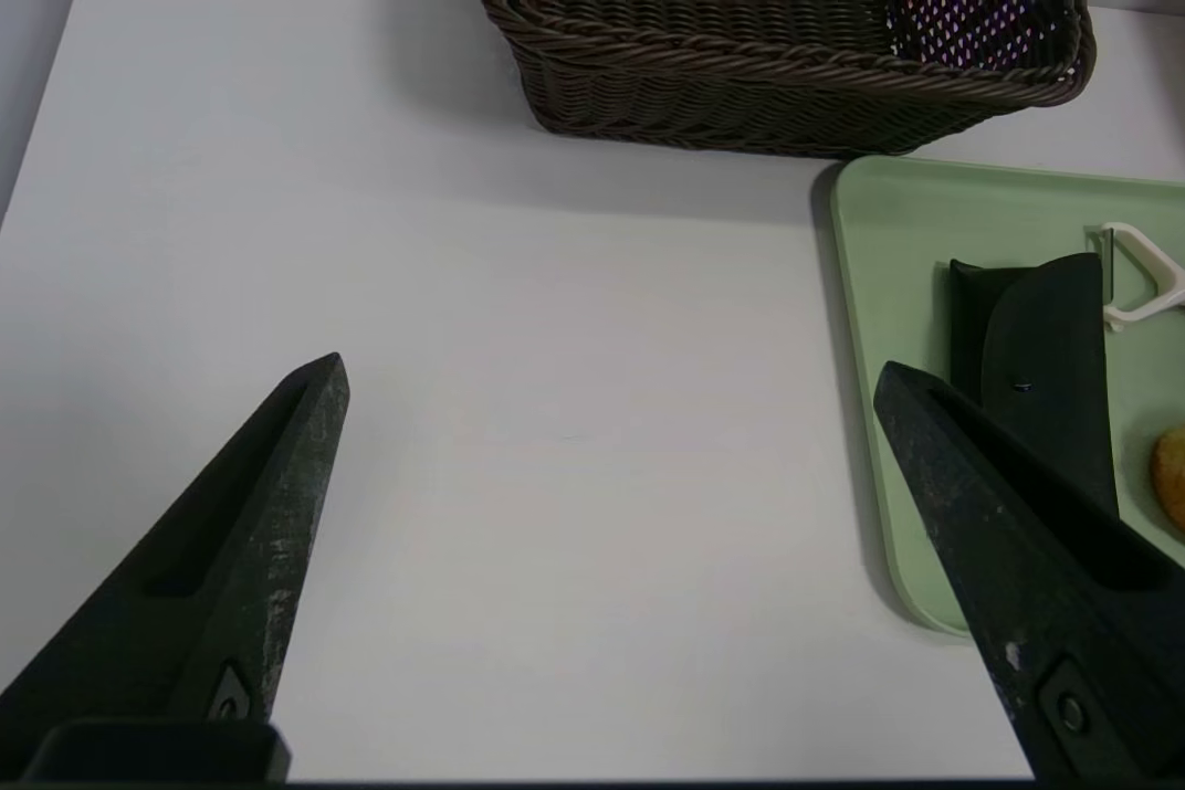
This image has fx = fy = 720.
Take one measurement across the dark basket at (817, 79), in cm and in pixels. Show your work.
True span ≈ 26.8 cm
Edges: (522, 78), (1088, 78)
Apparent span = 1088 - 522 = 566 px
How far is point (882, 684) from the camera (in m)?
0.317
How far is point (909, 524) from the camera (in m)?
0.342
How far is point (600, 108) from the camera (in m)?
0.366
